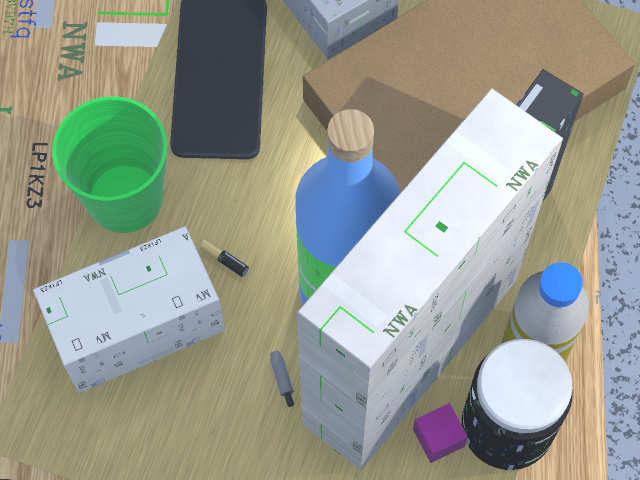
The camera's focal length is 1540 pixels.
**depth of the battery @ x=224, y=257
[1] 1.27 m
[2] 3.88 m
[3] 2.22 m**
1

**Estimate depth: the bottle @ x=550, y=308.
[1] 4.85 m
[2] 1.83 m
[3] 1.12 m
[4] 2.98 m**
3

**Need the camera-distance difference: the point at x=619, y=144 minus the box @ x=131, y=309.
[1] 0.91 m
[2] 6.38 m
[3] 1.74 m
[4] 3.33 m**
1

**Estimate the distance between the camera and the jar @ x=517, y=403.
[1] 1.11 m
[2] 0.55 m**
1

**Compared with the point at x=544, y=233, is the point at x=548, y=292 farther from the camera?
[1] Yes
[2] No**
2

